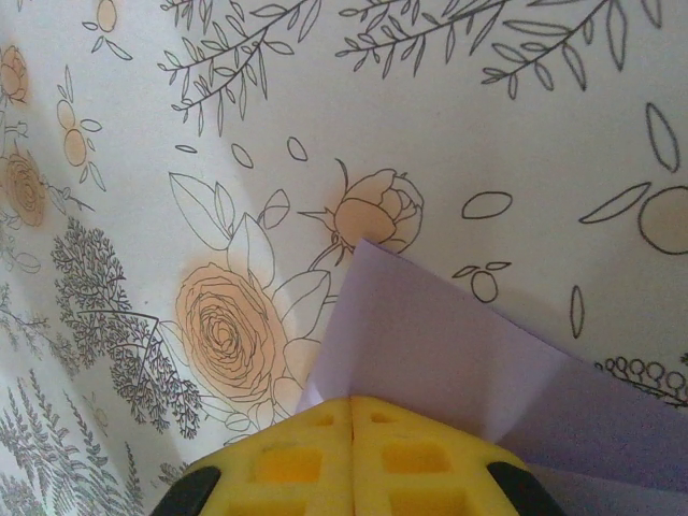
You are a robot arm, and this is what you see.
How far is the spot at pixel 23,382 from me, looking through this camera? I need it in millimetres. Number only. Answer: 198
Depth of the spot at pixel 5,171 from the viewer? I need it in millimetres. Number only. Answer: 158
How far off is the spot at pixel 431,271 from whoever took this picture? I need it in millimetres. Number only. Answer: 77
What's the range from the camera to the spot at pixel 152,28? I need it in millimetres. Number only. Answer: 100
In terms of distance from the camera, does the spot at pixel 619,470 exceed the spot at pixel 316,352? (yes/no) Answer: no
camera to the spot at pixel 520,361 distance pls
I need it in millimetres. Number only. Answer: 70
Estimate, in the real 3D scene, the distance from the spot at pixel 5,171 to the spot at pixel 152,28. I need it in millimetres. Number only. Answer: 104
